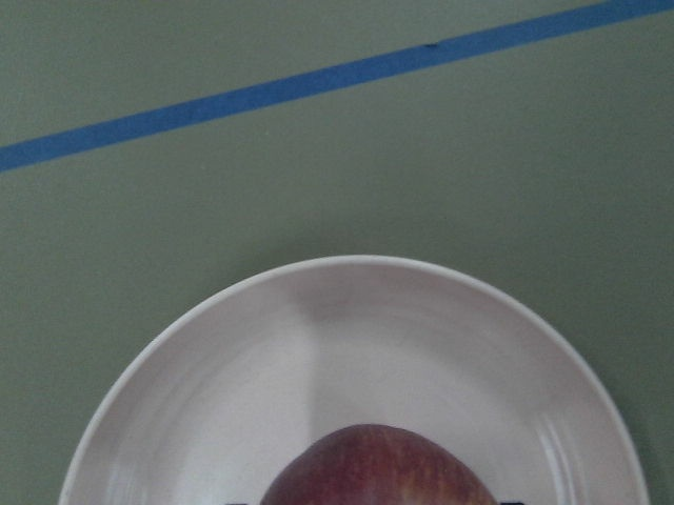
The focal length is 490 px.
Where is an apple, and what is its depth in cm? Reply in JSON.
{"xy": [365, 463], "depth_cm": 14.3}
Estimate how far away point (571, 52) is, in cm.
20.6
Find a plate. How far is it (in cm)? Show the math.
Pixel: (314, 347)
Endpoints: (118, 380), (597, 380)
Span in pixels = 597 − 118 = 479 px
True span ≈ 16.3 cm
Depth = focal length × true span / span in pixels = 490 × 16.3 / 479 = 16.7 cm
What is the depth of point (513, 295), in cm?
19.5
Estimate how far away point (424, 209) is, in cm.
19.8
